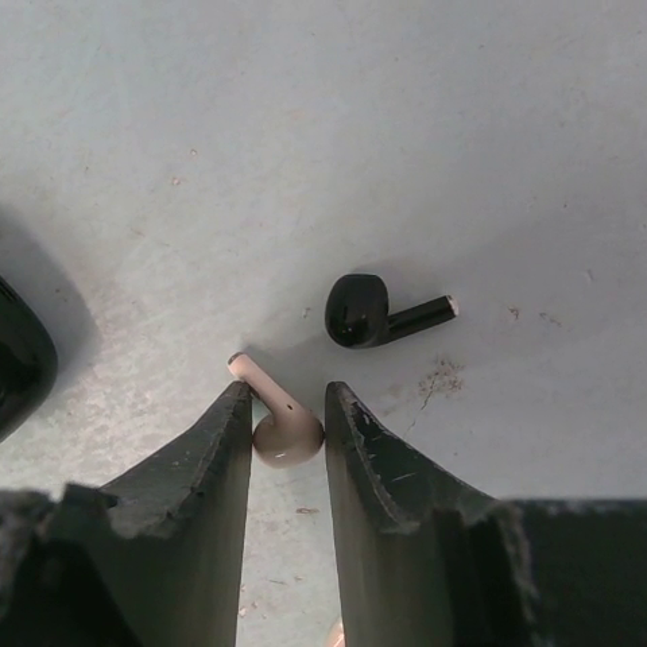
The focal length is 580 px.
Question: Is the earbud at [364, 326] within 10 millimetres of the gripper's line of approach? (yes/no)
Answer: No.

